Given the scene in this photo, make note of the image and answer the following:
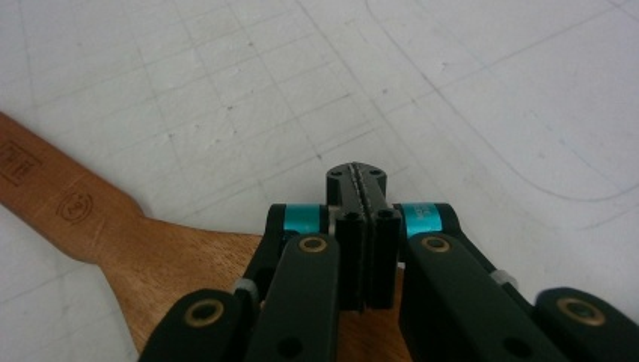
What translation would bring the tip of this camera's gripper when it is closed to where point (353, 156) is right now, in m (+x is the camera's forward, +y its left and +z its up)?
(0.006, -0.003, 0.015)

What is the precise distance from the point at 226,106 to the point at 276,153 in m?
0.031

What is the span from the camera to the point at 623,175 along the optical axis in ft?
0.360

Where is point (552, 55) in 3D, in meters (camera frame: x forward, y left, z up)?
(0.135, -0.097, 0.052)

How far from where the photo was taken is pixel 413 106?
0.127 meters

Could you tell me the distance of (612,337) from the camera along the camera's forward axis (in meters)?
0.046

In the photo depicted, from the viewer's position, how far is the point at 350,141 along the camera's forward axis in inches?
4.77

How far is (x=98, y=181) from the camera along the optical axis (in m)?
0.116

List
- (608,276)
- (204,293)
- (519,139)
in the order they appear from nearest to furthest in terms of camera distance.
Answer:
(204,293) → (608,276) → (519,139)

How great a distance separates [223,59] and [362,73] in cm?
6.1

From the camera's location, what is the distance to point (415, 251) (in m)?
0.065

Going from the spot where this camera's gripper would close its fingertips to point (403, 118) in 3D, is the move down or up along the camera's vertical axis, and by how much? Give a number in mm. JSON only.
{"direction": "up", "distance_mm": 30}

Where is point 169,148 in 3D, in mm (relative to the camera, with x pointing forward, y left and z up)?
(124, 57, 12)

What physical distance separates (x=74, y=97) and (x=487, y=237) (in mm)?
169

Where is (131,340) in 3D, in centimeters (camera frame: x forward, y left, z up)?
(9.4, 5.4, -4.6)

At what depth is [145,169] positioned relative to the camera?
120mm

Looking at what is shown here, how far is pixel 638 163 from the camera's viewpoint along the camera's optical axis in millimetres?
111

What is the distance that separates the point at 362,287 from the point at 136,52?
0.145m

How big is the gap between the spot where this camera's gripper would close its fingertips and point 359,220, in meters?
0.041

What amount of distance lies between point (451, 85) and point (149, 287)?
0.419 feet

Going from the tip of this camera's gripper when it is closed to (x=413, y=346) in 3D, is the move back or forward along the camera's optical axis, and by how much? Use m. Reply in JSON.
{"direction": "back", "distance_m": 0.042}

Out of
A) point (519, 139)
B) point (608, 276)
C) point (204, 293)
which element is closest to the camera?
point (204, 293)

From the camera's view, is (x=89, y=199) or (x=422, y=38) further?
(x=422, y=38)

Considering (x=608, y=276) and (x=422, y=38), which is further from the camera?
(x=422, y=38)

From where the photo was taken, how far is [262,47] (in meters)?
0.145

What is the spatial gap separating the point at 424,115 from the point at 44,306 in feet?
0.465

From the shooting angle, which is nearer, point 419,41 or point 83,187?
point 83,187
